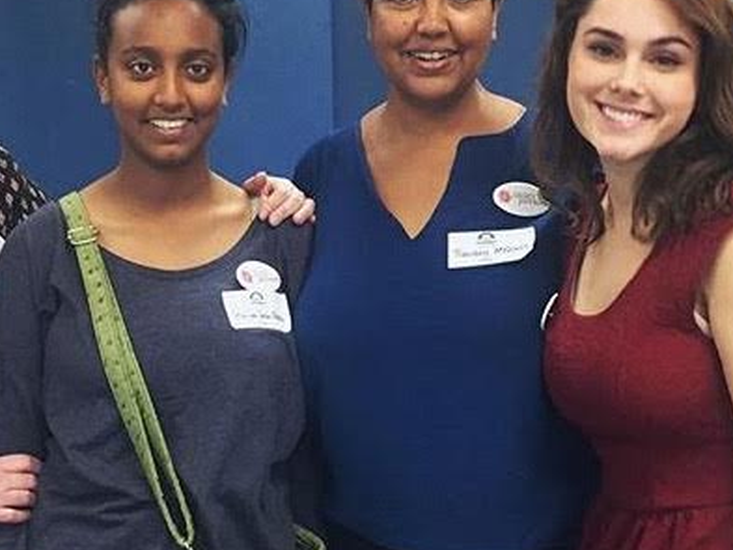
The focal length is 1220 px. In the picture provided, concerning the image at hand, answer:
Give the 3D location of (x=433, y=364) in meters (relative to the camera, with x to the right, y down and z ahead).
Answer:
(0.08, 0.11, 1.56)

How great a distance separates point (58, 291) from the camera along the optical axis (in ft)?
4.76

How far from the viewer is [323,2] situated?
137 inches

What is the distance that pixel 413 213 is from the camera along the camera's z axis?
1.62 meters

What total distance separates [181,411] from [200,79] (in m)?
0.41

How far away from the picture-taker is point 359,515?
1.63 m

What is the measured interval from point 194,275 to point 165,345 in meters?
0.10

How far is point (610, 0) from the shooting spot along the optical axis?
1.46 metres

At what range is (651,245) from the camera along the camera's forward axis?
1.46 metres

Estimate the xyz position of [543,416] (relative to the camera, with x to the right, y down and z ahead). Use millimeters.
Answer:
(224, 180, 1585)

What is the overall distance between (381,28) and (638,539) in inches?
28.7

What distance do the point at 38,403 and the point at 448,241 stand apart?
56 cm

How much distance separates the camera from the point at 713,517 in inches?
57.2

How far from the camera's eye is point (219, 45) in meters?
1.54

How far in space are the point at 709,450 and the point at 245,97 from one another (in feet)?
7.56

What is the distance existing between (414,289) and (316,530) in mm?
351

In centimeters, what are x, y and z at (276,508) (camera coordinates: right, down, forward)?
(-11, 29, 152)

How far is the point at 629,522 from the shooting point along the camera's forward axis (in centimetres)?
152
